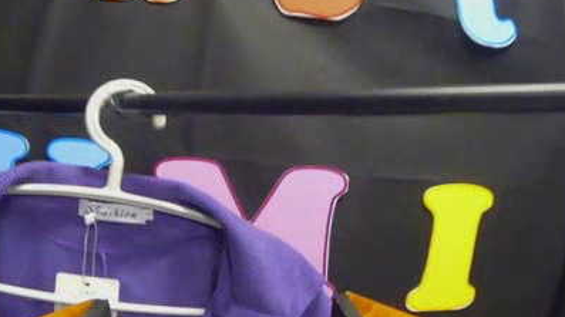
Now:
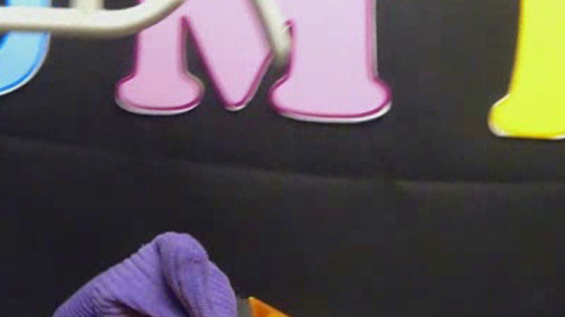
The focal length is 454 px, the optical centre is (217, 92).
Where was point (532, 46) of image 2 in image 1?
[439, 255]
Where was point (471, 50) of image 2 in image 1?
[396, 257]
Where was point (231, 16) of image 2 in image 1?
hidden
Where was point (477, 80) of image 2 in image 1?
[399, 276]
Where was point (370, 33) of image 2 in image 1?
[326, 254]
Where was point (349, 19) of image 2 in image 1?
[313, 244]
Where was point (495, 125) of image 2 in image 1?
[409, 309]
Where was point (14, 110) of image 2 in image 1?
hidden
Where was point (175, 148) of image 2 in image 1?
out of view
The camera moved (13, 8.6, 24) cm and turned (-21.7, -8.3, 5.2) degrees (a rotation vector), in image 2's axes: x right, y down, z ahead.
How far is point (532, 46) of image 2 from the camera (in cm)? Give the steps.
Same point in image 1: (439, 255)
Lens distortion: too large to triangulate
Depth ≈ 46.0 cm
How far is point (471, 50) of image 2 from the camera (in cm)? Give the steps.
Same point in image 1: (396, 257)
Lens distortion: too large to triangulate
Depth ≈ 47.5 cm
